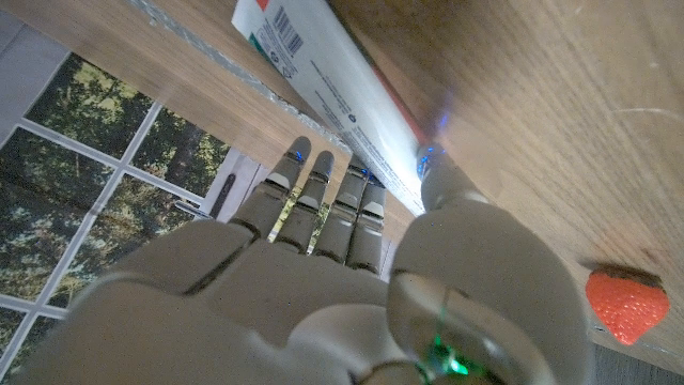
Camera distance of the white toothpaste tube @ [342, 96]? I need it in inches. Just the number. 4.5
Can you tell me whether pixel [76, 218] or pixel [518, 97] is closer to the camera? pixel [518, 97]
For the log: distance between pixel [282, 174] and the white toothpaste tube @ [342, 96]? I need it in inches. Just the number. 2.0
